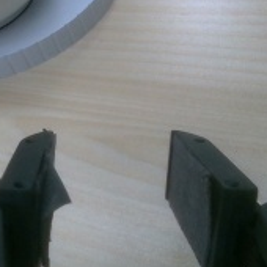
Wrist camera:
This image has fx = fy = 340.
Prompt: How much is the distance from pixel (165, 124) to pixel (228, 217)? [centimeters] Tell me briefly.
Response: Best guess: 10 cm.

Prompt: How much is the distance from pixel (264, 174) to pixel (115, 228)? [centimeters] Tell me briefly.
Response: Best guess: 7 cm.

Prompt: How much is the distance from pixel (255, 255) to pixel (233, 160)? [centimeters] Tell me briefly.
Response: Best guess: 8 cm.

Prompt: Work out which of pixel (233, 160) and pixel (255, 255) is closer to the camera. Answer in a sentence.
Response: Pixel (255, 255) is closer to the camera.

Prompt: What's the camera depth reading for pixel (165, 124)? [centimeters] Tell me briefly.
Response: Estimated at 17 cm.

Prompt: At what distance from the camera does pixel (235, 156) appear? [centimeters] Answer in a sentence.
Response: Its depth is about 16 cm.

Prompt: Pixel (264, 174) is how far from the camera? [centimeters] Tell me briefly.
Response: Maybe 15 cm.

